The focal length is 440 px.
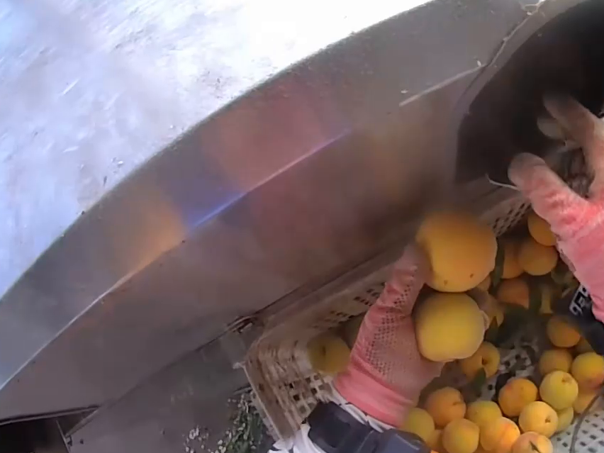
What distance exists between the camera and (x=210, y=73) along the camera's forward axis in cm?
20.1

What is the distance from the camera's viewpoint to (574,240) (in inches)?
9.03

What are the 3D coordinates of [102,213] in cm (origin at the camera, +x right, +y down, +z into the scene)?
(-10.5, -0.9, 20.9)

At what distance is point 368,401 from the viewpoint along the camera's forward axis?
314mm

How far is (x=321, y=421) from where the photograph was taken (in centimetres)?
31.9

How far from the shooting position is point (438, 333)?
311 millimetres

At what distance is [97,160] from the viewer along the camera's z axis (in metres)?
0.212

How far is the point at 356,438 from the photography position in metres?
0.304

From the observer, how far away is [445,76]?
19.6 cm

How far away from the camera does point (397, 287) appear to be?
1.016ft
